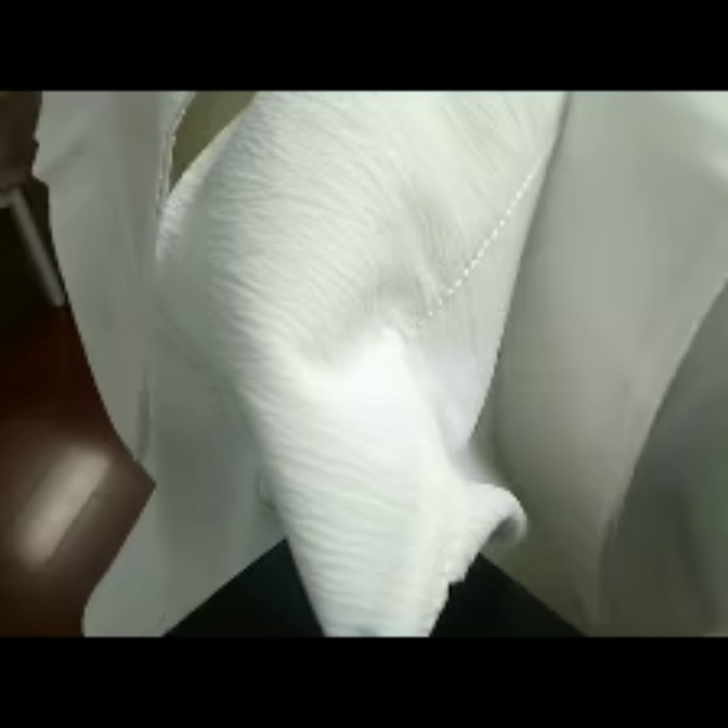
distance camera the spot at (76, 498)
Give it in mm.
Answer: 957 millimeters.
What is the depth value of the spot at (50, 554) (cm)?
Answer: 87.8 centimeters.
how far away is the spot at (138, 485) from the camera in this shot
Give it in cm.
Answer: 99.3 centimeters.
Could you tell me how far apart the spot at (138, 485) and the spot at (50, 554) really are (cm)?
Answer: 15.3 centimeters.
